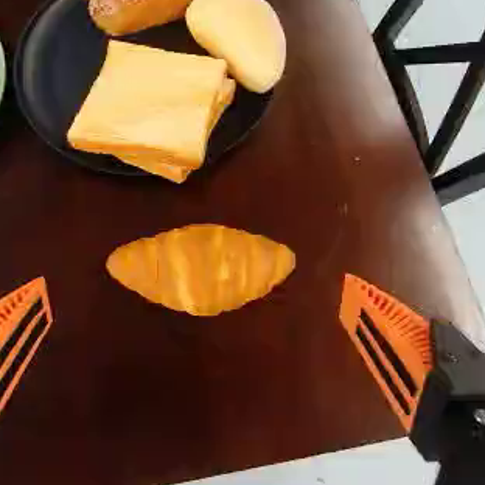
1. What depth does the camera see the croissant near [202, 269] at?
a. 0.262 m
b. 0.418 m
a
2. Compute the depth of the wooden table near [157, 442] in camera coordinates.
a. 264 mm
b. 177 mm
a
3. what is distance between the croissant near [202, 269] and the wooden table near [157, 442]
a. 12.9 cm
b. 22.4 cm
a
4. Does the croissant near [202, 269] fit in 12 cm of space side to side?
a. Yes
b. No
a
